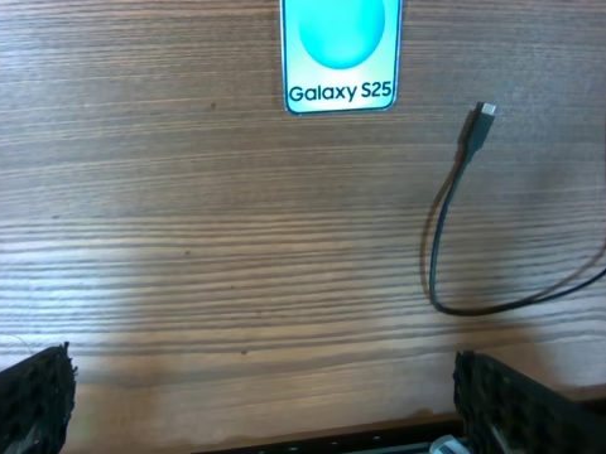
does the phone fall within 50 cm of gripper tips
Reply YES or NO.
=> YES
